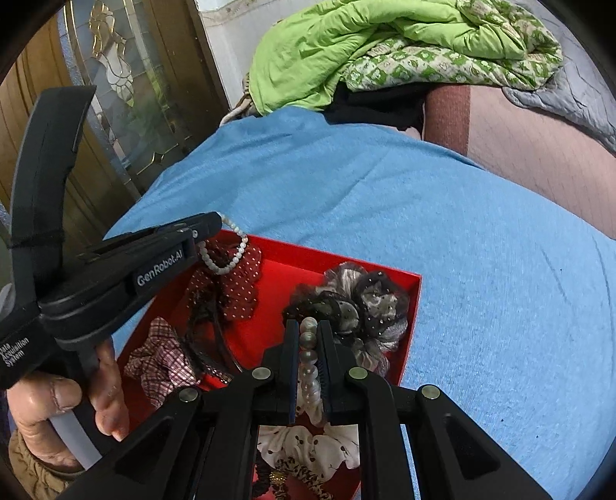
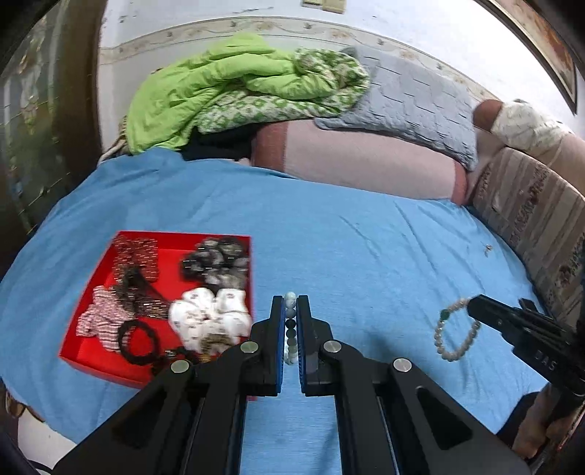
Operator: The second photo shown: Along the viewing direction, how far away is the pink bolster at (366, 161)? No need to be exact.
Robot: Around 25 in.
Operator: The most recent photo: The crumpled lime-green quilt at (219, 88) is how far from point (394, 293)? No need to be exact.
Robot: Approximately 30 in.
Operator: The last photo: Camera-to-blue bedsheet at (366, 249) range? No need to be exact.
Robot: About 17 in from the camera.
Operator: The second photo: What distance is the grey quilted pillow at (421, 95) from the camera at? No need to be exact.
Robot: Close to 22 in.
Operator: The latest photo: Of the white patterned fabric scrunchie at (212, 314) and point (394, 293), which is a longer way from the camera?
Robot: Point (394, 293) is further.
